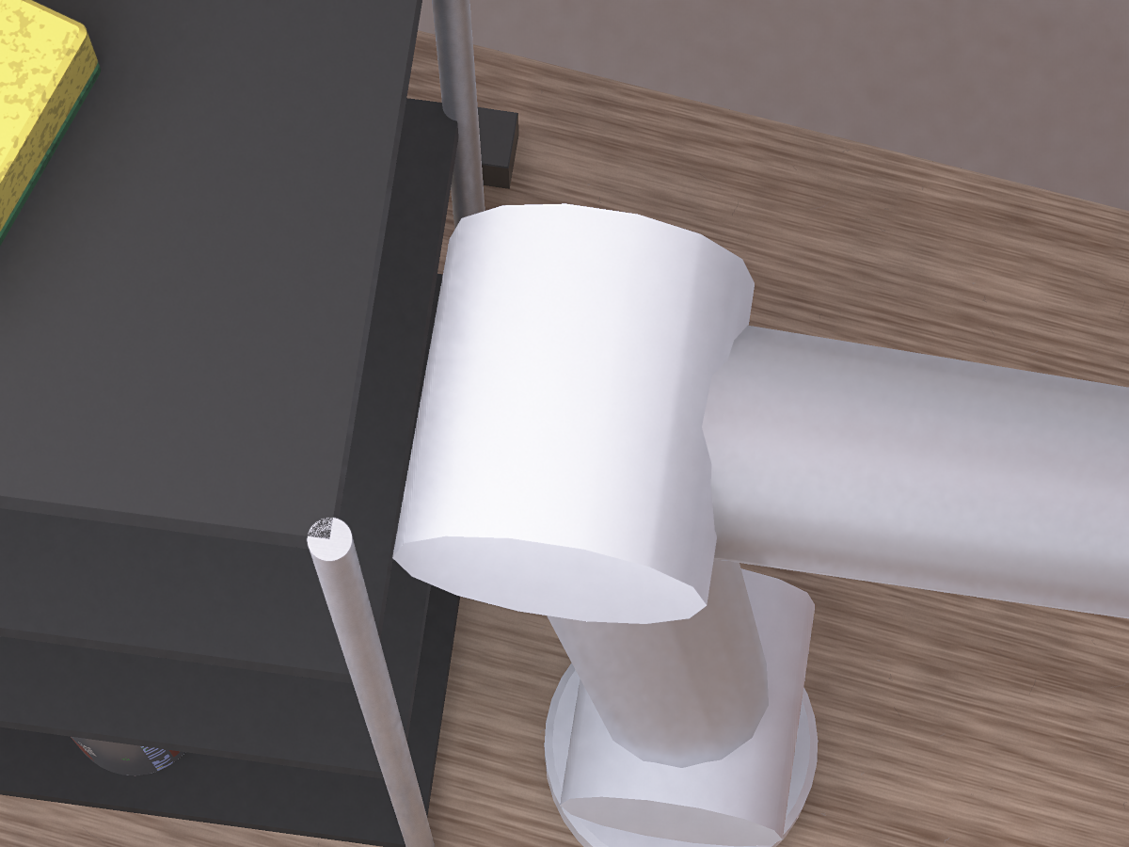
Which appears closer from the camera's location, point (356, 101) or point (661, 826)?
point (356, 101)

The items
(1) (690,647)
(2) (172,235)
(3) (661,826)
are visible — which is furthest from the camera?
(3) (661,826)

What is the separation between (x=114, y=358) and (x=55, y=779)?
62.6 cm

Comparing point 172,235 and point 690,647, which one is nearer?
point 172,235

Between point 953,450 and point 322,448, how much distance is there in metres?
0.209

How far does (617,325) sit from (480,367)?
0.149ft

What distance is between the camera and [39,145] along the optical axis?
96.1cm

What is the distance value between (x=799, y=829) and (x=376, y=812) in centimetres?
20.9

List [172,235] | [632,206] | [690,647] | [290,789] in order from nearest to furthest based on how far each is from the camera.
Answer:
[172,235], [690,647], [290,789], [632,206]

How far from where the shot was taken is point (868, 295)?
1631mm

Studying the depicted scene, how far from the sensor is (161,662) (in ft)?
4.433

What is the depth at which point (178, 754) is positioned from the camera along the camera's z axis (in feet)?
5.033

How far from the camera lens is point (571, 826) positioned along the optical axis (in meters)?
1.533

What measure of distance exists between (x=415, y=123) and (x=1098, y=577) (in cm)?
33.0

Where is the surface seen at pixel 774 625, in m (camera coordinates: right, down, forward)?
(0.095, 0.091, 1.412)

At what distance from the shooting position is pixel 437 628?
5.135 ft

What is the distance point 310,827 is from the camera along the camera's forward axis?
1.537 metres

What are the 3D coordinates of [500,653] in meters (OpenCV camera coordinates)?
(-0.032, 0.116, 1.578)

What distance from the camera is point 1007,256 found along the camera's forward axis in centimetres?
163.7

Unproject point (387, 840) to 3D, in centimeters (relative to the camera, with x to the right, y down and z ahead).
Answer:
(-8.7, 20.4, 153.5)

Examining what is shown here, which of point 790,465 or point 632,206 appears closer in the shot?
point 790,465

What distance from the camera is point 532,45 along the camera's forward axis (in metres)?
2.289

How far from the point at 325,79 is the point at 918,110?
127.3 centimetres
